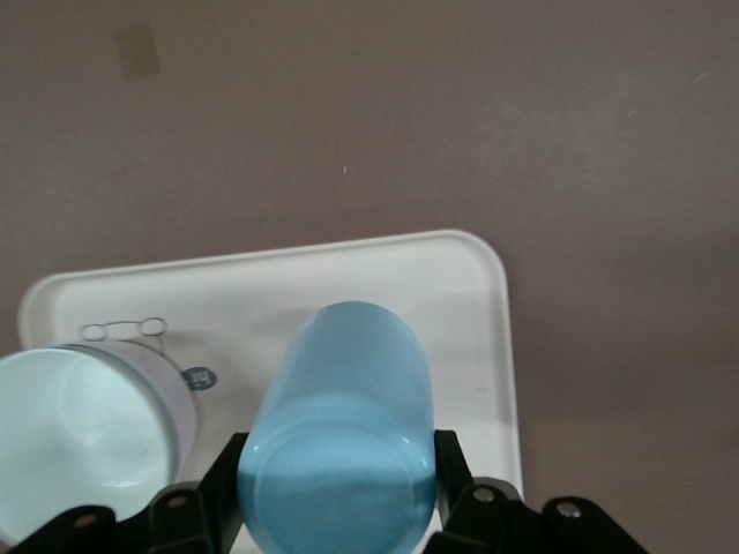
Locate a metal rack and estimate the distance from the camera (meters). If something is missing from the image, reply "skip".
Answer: skip
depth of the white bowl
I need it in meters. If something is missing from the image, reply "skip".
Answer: ~0.285 meters
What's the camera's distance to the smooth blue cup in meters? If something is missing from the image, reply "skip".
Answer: ~0.121 meters
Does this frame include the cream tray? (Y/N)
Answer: Y
